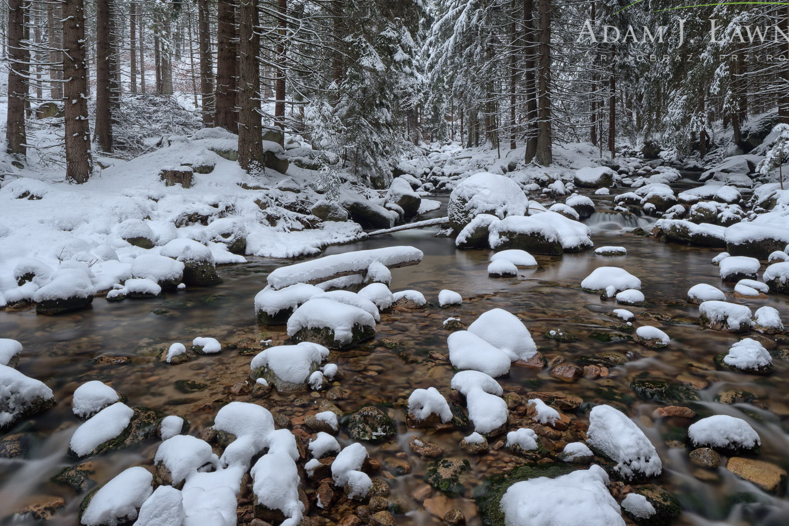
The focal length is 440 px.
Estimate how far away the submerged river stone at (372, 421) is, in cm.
339.6
